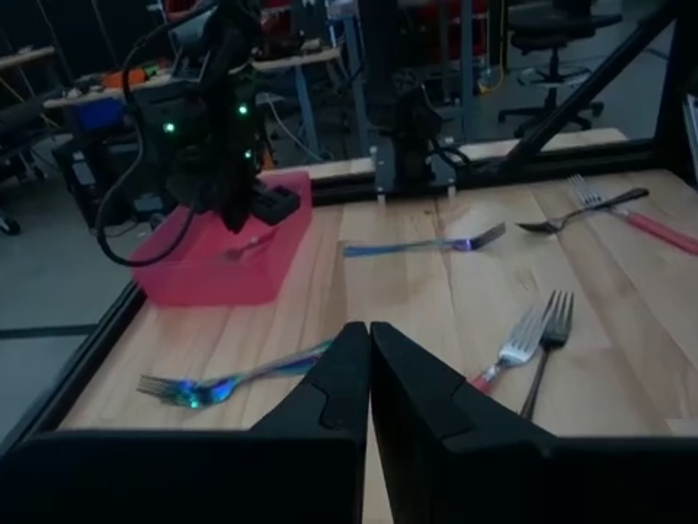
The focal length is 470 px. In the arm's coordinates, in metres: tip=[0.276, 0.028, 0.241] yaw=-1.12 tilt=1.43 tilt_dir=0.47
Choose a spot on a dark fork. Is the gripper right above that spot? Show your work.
Dark fork: at (559, 313)
Going straight down, the gripper lands: below the image
Gap right in the image ≈ 0.174 m
Gap up in the image ≈ 0.292 m
Image right, in the arm's axes = (cos(yaw), sin(yaw)) = (cos(-1.12), sin(-1.12)) = (0.436, -0.900)
Image up, in the arm's axes = (-sin(yaw), cos(yaw)) = (0.900, 0.436)
Move = gap right · image right + gap up · image up = 0.174 · (0.436, -0.900) + 0.292 · (0.900, 0.436) = (0.339, -0.029) m
Target = tip + move = (0.276, 0.028) + (0.339, -0.029) = (0.615, -0.001) m
Distance to move = √(0.339² + (-0.029)²) = 0.340 m
Lined up (within 0.02 m)? 0.340 ≥ 0.02, so no
